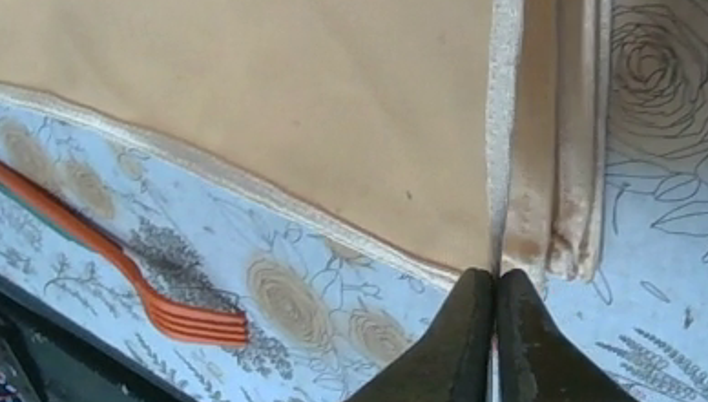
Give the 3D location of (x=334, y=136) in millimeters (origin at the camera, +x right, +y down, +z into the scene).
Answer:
(-4, -16, 204)

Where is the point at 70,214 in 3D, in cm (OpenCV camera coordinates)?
(-11.6, 0.5, 35.6)

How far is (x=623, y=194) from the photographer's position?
0.157 meters

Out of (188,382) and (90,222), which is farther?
(188,382)

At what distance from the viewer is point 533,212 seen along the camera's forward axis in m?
0.167

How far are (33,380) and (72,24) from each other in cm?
35.7

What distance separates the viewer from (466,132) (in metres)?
0.172

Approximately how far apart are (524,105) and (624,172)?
0.081 feet

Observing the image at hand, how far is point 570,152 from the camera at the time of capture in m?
0.155

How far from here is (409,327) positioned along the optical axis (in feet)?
0.784

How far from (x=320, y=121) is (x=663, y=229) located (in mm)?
90

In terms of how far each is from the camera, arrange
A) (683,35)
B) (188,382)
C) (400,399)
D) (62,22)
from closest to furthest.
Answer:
(400,399)
(683,35)
(62,22)
(188,382)

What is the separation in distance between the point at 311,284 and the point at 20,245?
0.741 feet

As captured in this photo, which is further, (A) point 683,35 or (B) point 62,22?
(B) point 62,22

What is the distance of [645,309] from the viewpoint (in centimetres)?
17.0

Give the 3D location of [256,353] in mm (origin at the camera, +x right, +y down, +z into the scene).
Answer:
(-36, 59, 319)

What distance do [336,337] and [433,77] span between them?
0.126m

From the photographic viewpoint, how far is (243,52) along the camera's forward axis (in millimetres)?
210

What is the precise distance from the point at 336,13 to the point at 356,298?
10.0 centimetres

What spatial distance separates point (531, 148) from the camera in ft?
0.518

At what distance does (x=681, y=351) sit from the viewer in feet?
0.556

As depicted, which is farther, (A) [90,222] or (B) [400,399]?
(A) [90,222]

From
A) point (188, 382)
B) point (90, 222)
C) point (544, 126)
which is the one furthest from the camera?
point (188, 382)
